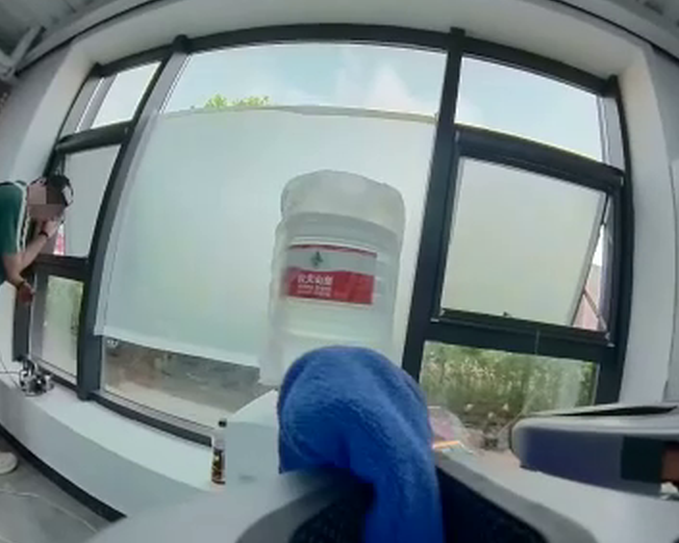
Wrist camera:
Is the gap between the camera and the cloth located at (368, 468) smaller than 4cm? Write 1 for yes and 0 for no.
0
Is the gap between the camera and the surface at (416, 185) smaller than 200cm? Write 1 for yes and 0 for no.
1
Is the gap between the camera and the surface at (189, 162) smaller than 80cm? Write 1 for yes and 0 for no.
0
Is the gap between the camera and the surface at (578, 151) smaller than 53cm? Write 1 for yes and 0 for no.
0
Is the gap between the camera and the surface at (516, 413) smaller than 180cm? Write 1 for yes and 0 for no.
1
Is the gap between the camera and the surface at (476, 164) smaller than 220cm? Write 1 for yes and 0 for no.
1
